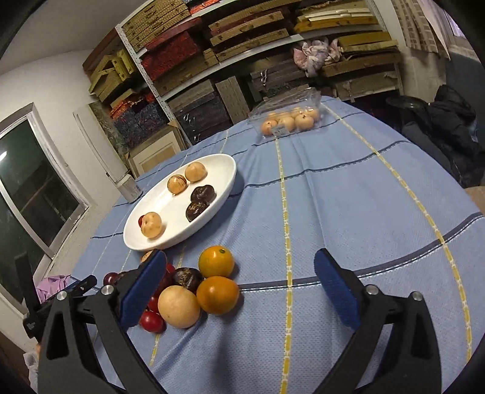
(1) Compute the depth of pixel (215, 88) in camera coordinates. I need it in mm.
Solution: 1225 mm
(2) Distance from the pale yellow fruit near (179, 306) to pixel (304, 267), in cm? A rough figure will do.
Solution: 12 cm
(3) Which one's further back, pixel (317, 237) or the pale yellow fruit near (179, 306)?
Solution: Pixel (317, 237)
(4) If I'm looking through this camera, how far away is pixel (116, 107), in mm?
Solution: 1350 mm
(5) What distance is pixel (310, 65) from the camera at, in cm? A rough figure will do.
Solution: 91 cm
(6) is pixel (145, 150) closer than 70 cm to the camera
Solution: No
